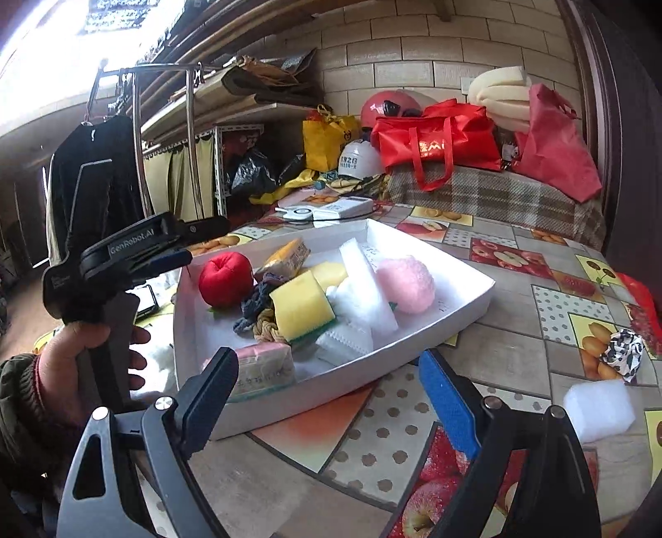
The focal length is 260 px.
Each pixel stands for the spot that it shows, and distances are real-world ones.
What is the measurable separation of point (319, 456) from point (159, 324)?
24.1cm

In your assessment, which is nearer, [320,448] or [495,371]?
[320,448]

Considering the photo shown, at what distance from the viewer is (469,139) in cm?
55.6

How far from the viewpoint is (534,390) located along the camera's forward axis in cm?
15.2

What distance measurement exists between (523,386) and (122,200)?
1167 mm

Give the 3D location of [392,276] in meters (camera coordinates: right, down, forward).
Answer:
(0.065, -0.004, 0.253)

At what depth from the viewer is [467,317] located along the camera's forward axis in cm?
22.1

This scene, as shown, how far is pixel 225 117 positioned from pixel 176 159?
55.7 centimetres

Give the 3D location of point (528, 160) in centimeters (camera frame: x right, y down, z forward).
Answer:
(58.6, -35.1, 50.8)

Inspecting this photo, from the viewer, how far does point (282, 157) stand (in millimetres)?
1109

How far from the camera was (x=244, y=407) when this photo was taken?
136 millimetres

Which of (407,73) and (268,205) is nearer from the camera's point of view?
(407,73)

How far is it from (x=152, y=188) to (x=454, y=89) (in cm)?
188.4

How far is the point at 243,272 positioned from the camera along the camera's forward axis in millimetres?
268

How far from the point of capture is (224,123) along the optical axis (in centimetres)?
91.3

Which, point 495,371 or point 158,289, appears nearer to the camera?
point 495,371

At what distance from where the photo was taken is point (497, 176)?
567 millimetres

